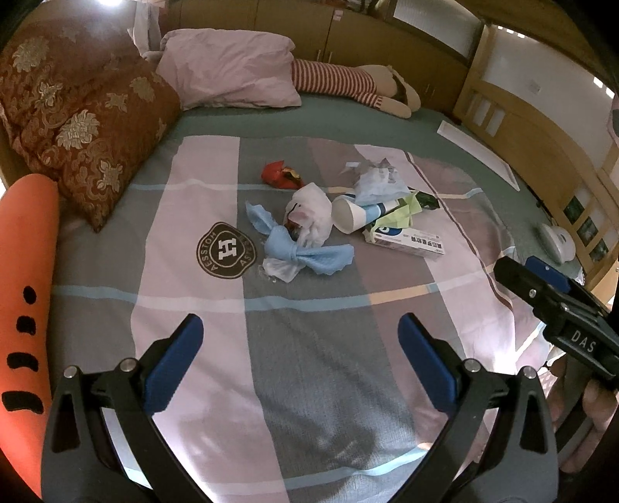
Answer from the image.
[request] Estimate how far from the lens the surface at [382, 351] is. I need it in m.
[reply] It's about 0.239 m away.
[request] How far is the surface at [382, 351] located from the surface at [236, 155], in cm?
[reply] About 41.4 cm, straight-line.
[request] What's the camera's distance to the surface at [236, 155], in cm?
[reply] Approximately 42.7 cm.
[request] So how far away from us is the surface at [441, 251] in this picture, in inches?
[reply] I'd say 12.8 in.
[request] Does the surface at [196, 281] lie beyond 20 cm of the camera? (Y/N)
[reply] Y
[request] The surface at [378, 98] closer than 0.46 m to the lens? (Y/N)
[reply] N
